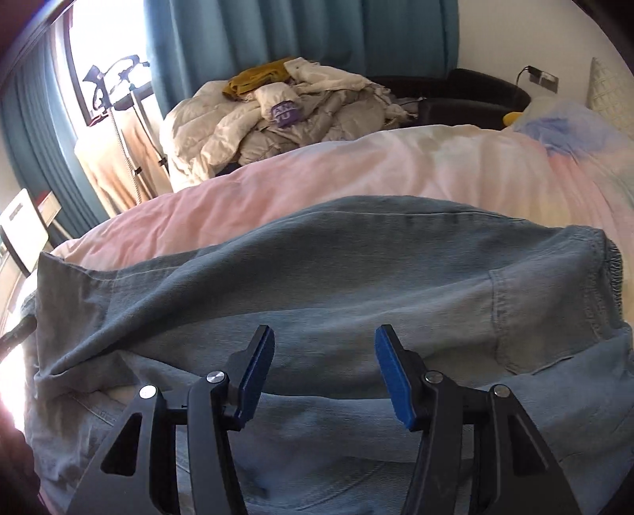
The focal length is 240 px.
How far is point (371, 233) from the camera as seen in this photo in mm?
219

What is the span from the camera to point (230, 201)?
0.297 m

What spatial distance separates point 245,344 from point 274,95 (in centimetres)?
75.4

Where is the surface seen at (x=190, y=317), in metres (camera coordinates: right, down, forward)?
(-0.112, 0.043, 0.182)

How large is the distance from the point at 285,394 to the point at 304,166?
10.83 inches

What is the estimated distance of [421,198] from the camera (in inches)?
9.03

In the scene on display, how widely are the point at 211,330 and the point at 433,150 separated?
37.1 cm

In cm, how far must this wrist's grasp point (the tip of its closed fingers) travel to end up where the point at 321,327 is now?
2.7

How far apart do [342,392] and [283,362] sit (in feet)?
0.139

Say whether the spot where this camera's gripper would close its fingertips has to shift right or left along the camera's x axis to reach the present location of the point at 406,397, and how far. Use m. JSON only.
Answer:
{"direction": "right", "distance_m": 0.027}

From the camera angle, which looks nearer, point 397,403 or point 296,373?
point 397,403

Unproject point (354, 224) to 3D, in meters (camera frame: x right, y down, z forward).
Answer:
(0.030, -0.039, 0.226)

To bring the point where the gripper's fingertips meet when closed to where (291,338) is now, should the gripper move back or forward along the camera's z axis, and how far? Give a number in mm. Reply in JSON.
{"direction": "forward", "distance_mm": 25}

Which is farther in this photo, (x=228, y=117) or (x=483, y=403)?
(x=228, y=117)

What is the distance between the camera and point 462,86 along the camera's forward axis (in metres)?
0.936

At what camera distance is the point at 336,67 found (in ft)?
3.124

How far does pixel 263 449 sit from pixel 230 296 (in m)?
0.123

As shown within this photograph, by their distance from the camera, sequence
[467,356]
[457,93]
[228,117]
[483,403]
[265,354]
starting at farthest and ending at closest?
[457,93], [228,117], [467,356], [265,354], [483,403]

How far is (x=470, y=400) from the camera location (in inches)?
2.53

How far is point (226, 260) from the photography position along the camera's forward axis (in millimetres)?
197

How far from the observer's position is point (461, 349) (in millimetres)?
129

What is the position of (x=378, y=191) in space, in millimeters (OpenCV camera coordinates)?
(66, -88, 272)

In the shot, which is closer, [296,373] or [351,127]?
[296,373]

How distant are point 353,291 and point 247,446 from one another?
0.459 ft

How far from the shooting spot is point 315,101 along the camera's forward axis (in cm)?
67.2

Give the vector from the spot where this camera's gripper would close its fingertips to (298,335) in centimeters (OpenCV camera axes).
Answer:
(-1.7, 0.9, 2.6)

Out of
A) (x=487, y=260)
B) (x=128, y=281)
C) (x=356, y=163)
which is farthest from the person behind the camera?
(x=356, y=163)
